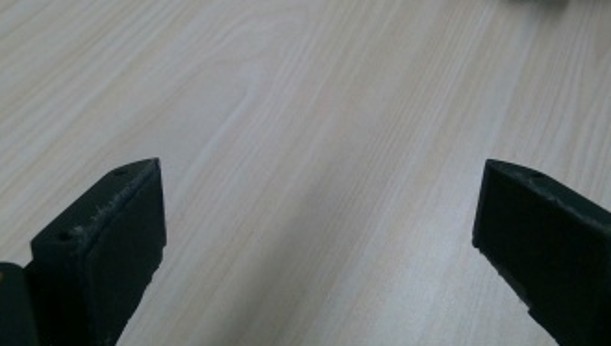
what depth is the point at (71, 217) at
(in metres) 0.07 metres
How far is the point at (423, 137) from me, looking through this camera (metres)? 0.21 metres
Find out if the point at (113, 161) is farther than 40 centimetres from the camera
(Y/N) N
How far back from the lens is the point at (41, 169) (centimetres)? 17 centimetres
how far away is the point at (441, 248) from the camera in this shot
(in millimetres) 188 millimetres
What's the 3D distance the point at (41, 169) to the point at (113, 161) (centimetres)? 3 centimetres
